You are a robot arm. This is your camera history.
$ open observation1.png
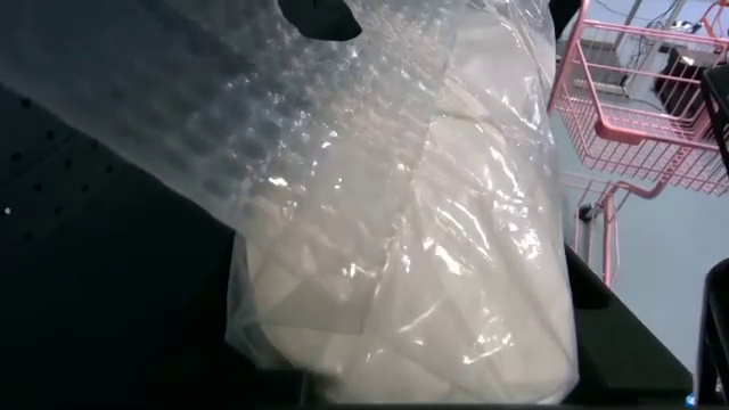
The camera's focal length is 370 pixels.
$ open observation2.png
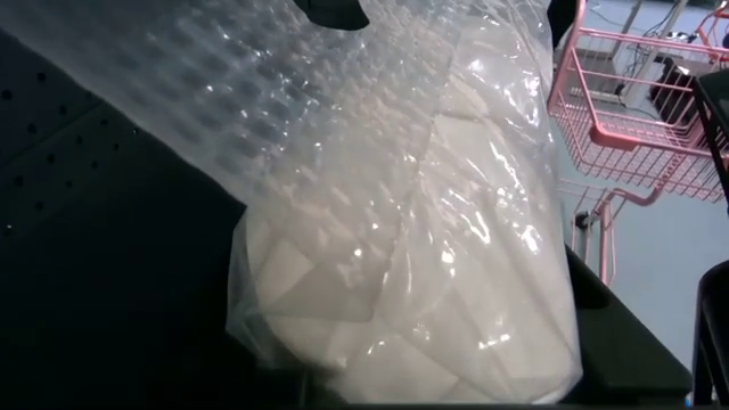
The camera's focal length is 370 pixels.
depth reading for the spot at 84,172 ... 0.29 m
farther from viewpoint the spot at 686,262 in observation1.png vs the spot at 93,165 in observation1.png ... The spot at 686,262 in observation1.png
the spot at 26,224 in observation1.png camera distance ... 0.25 m
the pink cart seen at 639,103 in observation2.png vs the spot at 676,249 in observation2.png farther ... The pink cart seen at 639,103 in observation2.png
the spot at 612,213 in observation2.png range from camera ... 1.38 m
